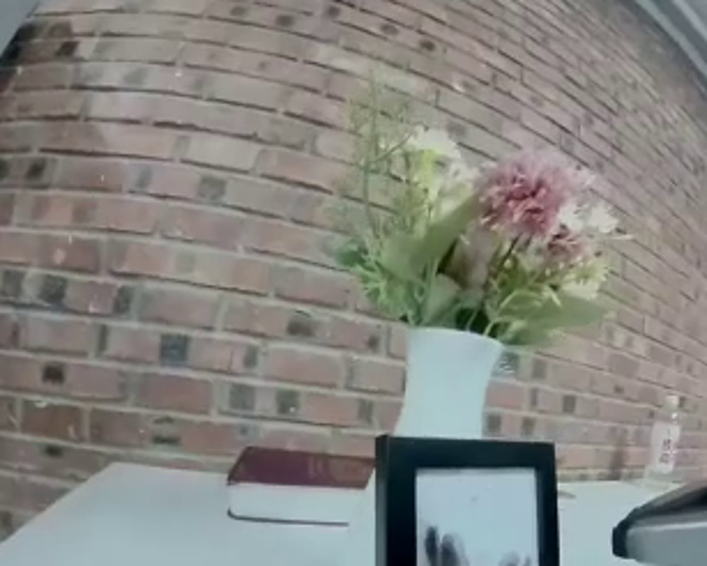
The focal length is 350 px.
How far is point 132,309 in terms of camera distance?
477mm

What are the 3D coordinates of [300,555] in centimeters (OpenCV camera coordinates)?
(-6.0, 24.0, 25.2)

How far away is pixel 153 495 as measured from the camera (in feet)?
1.11

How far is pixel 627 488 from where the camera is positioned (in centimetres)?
51.6

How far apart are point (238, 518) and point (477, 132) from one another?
747 mm

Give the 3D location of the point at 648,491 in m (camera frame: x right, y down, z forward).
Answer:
(0.647, 0.422, 0.491)

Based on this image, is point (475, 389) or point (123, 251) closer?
point (475, 389)

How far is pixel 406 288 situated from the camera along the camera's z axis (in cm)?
18.2

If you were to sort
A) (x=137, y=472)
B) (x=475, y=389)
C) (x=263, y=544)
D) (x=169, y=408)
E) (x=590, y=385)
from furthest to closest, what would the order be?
(x=590, y=385) → (x=169, y=408) → (x=137, y=472) → (x=263, y=544) → (x=475, y=389)

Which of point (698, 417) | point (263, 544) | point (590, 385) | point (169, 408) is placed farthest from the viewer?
point (698, 417)

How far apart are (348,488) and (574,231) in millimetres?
336

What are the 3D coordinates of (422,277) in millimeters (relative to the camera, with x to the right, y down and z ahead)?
(36, -4, 182)

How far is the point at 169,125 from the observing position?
0.54m

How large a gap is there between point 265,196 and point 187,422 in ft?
1.14

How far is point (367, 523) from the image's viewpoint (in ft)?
0.53

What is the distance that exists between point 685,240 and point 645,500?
2.760 feet

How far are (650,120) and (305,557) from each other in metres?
1.39

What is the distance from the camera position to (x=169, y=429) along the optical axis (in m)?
0.45

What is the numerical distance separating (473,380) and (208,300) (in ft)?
1.40

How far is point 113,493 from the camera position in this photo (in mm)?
325

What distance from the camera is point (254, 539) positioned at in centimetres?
27.3

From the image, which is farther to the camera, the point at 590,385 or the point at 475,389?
the point at 590,385

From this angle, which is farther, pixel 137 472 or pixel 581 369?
pixel 581 369
